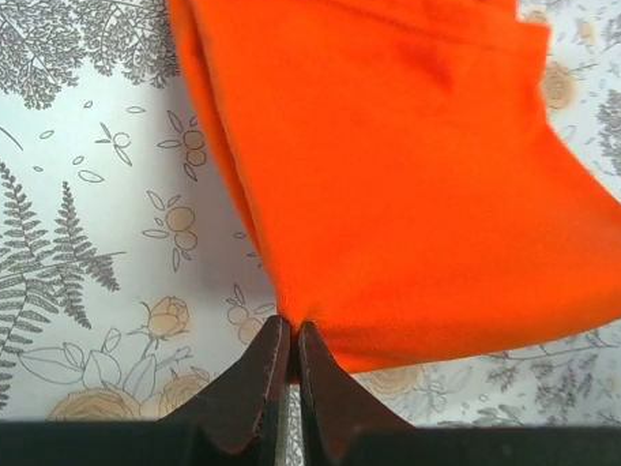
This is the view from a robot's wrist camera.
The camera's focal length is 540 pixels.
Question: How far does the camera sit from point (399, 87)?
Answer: 28 cm

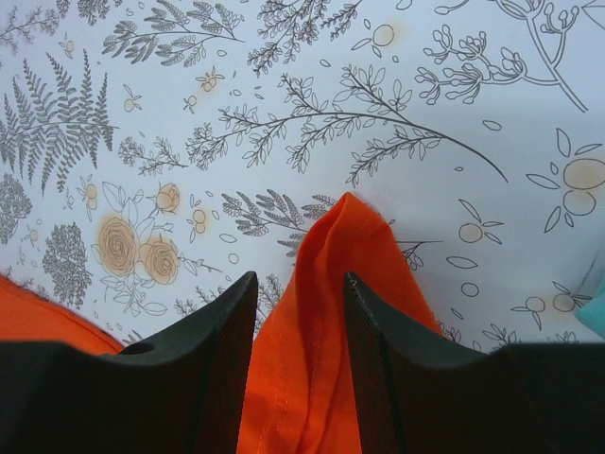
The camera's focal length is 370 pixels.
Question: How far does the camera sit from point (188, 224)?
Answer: 21 cm

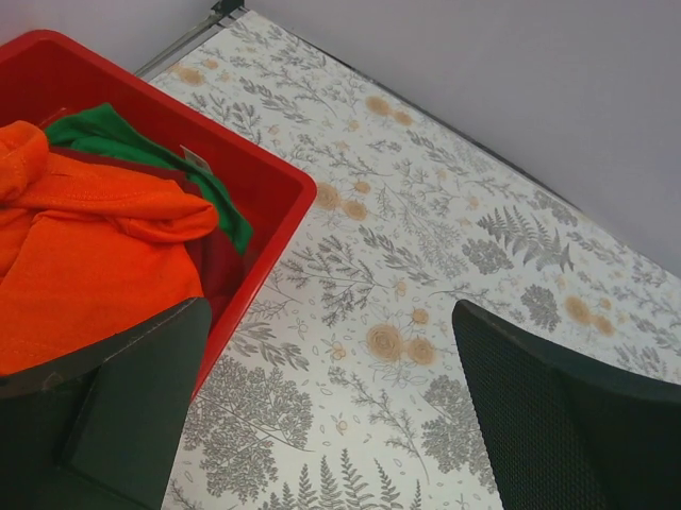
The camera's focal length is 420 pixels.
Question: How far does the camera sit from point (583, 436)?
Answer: 7 cm

